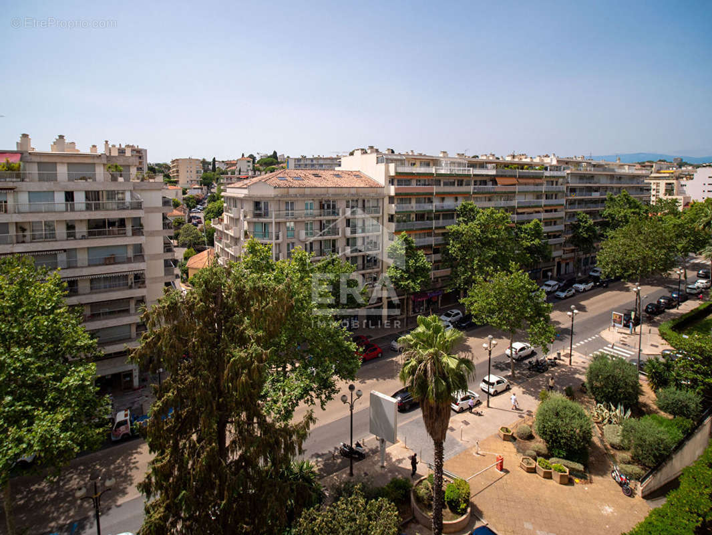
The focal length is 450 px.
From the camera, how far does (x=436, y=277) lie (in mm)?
52781

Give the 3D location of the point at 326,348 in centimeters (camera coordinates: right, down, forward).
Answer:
(-167, 463, 2570)

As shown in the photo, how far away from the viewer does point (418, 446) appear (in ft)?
88.4

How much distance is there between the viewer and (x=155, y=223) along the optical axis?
35562 millimetres

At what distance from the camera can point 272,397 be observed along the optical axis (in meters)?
20.6

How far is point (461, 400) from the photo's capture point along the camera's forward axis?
31391 mm

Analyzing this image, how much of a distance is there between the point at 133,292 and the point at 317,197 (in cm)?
1885

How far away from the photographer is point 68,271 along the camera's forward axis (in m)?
31.3

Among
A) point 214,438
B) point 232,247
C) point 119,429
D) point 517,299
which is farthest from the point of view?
point 232,247

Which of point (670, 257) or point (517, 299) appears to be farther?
point (670, 257)

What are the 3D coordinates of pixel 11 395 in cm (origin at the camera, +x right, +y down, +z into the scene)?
(-1497, 556, 1944)

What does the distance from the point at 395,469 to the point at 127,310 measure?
2300cm

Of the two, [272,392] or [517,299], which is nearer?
[272,392]

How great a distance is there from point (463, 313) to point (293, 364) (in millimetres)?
31244

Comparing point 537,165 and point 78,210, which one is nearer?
point 78,210

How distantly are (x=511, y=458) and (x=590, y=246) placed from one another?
49419 mm

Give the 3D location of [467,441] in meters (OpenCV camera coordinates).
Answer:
(6.88, 10.66, 27.50)

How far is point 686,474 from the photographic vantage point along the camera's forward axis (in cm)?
1945

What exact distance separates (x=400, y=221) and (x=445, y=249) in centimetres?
661

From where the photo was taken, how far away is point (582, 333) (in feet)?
148

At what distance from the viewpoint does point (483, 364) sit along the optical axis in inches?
1506

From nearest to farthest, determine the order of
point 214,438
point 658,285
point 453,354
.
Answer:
point 214,438 < point 453,354 < point 658,285

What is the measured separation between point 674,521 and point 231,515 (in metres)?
16.3
